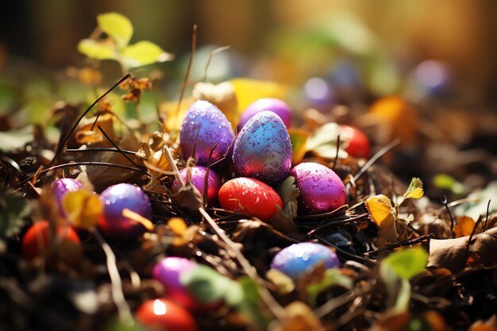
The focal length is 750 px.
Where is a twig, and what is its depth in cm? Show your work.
Pixel: (246, 267)
Endpoints: (202, 208), (282, 316)
Size in pixels = √((282 − 202)² + (316 − 208)²) = 134 px
Real size ≈ 6.6 cm
Distance = focal length × real size ÷ size in pixels = 750 × 6.6 ÷ 134 = 36.9 cm
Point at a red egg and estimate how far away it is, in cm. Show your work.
Pixel: (249, 198)
Endpoints: (219, 190), (282, 205)
Size in pixels = √((282 − 219)² + (205 − 190)²) = 65 px
Real size ≈ 3.6 cm
Distance = focal length × real size ÷ size in pixels = 750 × 3.6 ÷ 65 = 41.5 cm
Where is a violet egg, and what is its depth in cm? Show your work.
Pixel: (263, 148)
Endpoints: (260, 179), (266, 111)
Size in pixels = √((266 − 260)² + (179 − 111)²) = 68 px
Real size ≈ 3.9 cm
Distance = focal length × real size ÷ size in pixels = 750 × 3.9 ÷ 68 = 43.0 cm
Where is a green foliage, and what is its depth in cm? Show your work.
Pixel: (121, 44)
Endpoints: (83, 39), (170, 59)
Size in pixels = √((170 − 83)² + (59 − 39)²) = 89 px
Real size ≈ 5.8 cm
Distance = focal length × real size ÷ size in pixels = 750 × 5.8 ÷ 89 = 48.9 cm
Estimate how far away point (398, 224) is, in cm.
43.4
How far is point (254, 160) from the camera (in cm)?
42.4
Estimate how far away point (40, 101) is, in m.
0.636
